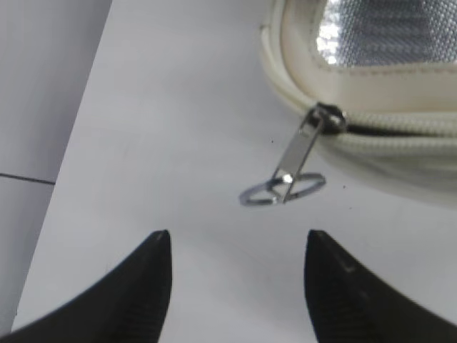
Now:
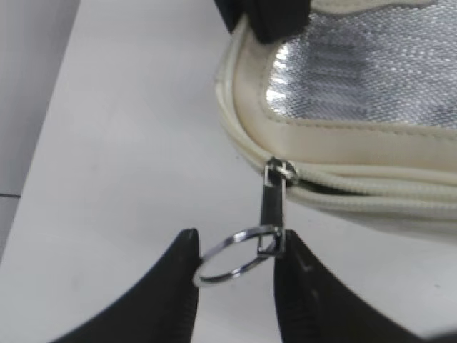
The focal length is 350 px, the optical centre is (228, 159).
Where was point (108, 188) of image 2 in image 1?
[141, 173]
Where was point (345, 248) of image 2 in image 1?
[388, 237]
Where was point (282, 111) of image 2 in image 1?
[333, 59]
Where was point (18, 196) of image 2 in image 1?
[53, 183]
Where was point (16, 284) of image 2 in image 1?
[49, 266]
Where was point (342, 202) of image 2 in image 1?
[405, 149]
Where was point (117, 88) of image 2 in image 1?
[154, 76]
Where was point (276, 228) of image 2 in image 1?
moved
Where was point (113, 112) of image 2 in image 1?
[149, 99]
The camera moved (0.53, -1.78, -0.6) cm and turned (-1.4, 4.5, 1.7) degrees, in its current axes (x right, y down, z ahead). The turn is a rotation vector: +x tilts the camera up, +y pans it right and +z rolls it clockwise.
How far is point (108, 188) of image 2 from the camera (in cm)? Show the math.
In image 1: (141, 173)
Lens distortion: small
Corrected for the turn = (141, 173) rotated by (1.4, -4.5, -1.7) degrees = (112, 168)
Parallax in y = 168 - 188 = -20 px
Pixels from centre = 168 - 159 = 9 px
Depth = (focal length × move down - pixels from centre × move ahead) / parallax = (350 × (-1.78) - 9 × (-0.6)) / (-20) = (-623 - (-5.4)) / (-20) = -617.6 / (-20) = 30.9 cm
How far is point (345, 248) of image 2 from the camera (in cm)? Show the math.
In image 1: (388, 237)
Lens distortion: small
Corrected for the turn = (388, 237) rotated by (1.4, -4.5, -1.7) degrees = (357, 222)
Parallax in y = 222 - 248 = -26 px
Pixels from centre = 222 - 159 = 63 px
Depth = (focal length × move down - pixels from centre × move ahead) / parallax = (350 × (-1.78) - 63 × (-0.6)) / (-26) = (-623 - (-37.8)) / (-26) = -585.2 / (-26) = 22.5 cm
